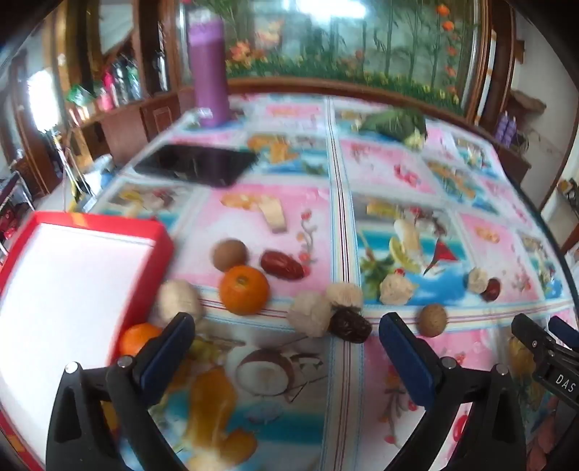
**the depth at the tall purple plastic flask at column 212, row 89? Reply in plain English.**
The camera sees the tall purple plastic flask at column 212, row 89 at a depth of 0.302 meters.

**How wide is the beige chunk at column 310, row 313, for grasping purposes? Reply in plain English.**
For the beige chunk at column 310, row 313, the width is 0.024 meters.

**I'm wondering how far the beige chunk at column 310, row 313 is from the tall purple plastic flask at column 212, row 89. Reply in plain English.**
Taking depth into account, the tall purple plastic flask at column 212, row 89 and the beige chunk at column 310, row 313 are 0.394 meters apart.

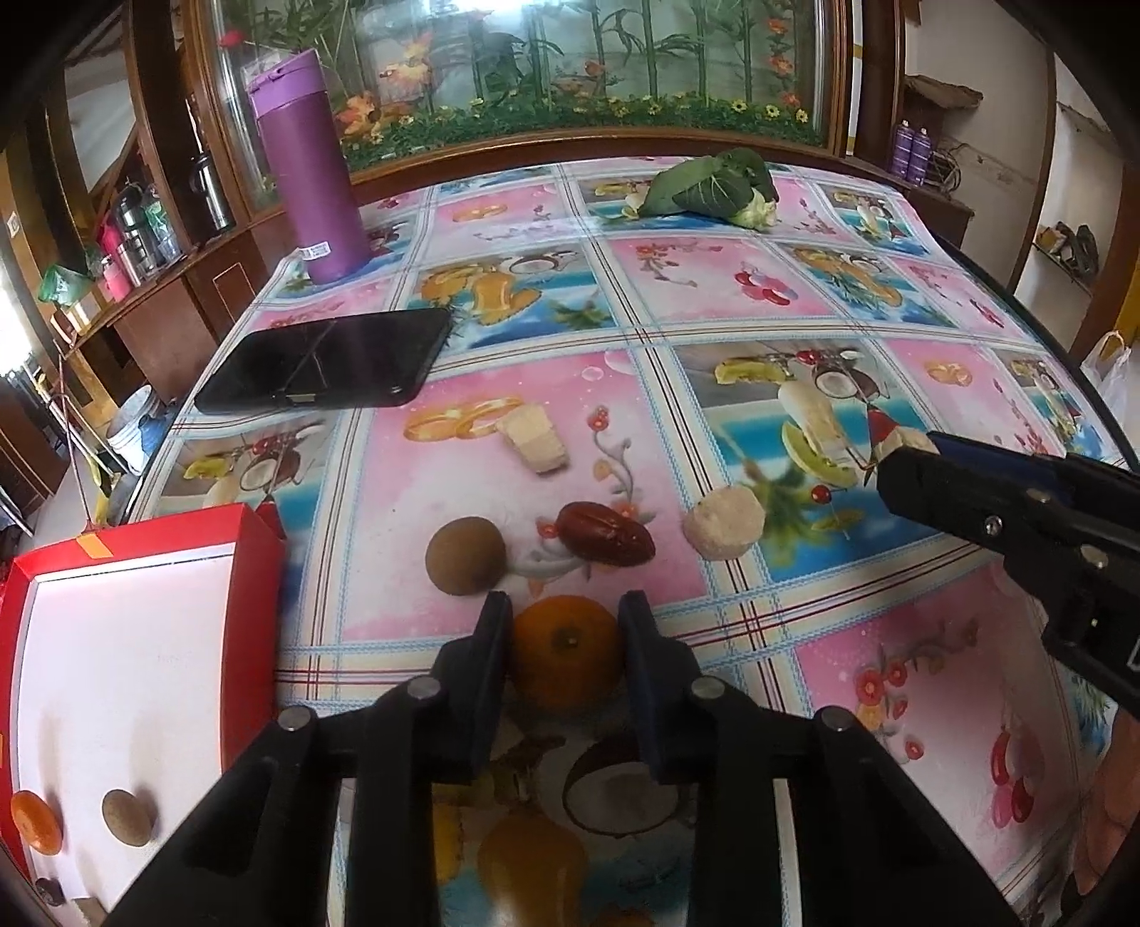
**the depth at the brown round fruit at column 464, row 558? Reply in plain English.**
The camera sees the brown round fruit at column 464, row 558 at a depth of 0.127 meters.

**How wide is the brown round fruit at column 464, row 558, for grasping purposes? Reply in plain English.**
For the brown round fruit at column 464, row 558, the width is 0.025 meters.

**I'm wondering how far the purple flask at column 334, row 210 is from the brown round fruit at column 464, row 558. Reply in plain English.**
Taking depth into account, the brown round fruit at column 464, row 558 and the purple flask at column 334, row 210 are 0.334 meters apart.

